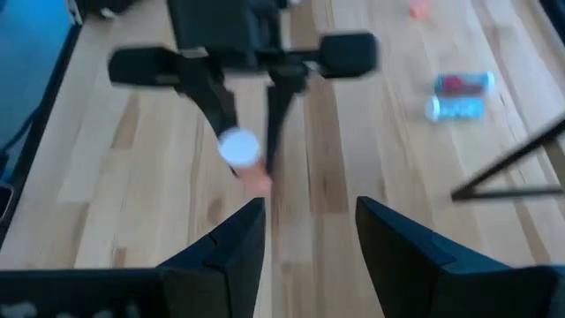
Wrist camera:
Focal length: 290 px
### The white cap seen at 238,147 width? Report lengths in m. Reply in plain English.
The span of the white cap seen at 238,147 from edge to edge is 0.027 metres.

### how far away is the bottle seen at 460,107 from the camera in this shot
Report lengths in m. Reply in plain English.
The estimated depth of the bottle seen at 460,107 from the camera is 0.352 metres.

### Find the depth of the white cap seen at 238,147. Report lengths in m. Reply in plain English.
From the lens, the white cap seen at 238,147 is about 0.193 metres away.

